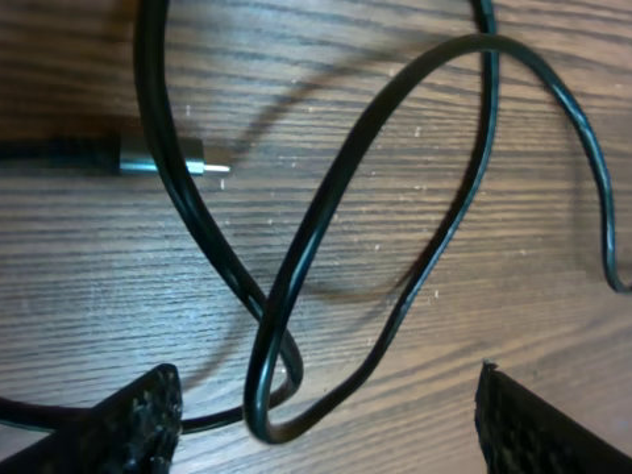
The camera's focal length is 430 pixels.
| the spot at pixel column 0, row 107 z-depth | 4.1 in |
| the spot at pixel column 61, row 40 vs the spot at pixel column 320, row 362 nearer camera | The spot at pixel column 61, row 40 |
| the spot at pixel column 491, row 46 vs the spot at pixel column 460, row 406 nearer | The spot at pixel column 491, row 46 |
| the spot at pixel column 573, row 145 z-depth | 6.4 in |
